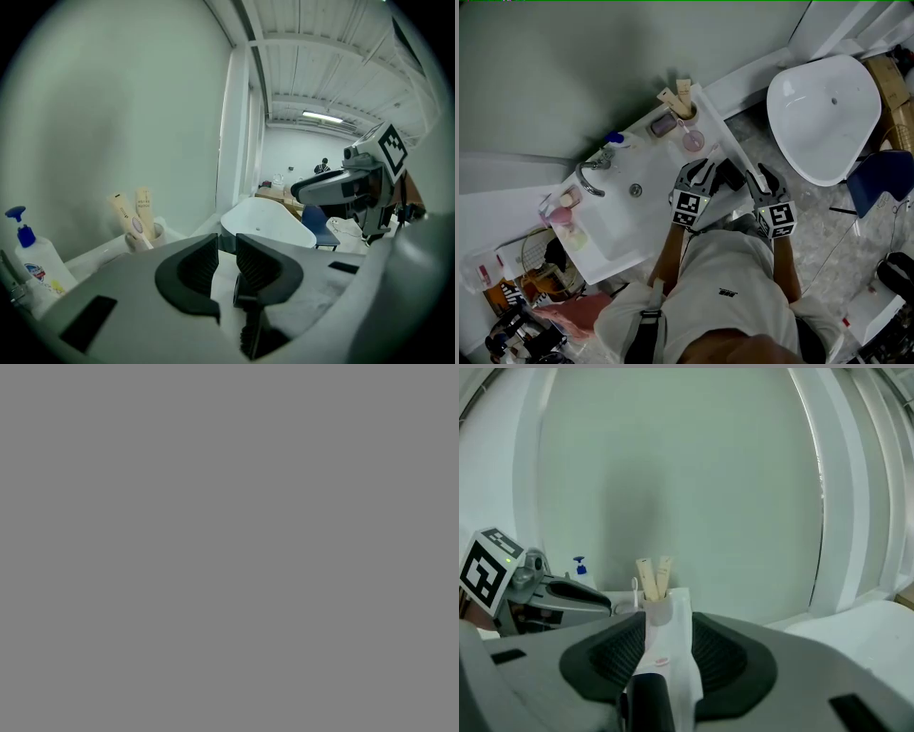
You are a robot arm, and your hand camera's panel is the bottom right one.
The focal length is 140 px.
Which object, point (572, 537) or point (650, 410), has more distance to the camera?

Point (572, 537).

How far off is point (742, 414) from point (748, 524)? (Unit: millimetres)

About 508 mm.

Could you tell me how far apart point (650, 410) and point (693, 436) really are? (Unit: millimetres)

About 233 mm.

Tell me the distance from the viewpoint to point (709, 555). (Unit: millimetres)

About 616 mm.

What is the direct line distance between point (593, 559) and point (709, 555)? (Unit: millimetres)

About 536 mm.

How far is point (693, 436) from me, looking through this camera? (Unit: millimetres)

About 497 mm.

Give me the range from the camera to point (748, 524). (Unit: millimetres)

About 594 mm.

